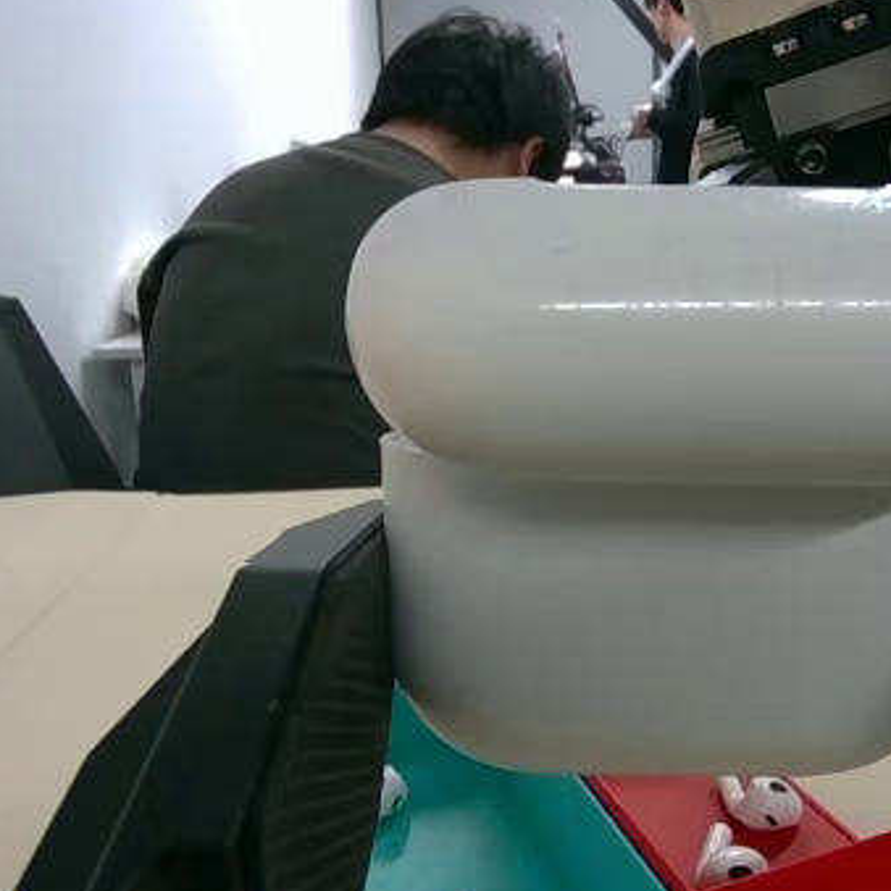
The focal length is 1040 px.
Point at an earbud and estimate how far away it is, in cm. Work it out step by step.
Position in the image: (763, 802)
Opposite edges: (724, 802), (800, 802)
Span in pixels = 800 - 724 = 76 px
True span ≈ 2.3 cm
Distance = focal length · true span / span in pixels = 1040 · 2.3 / 76 = 31.5 cm
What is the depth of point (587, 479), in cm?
8.2
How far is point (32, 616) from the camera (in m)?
0.503
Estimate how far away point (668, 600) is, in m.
0.086
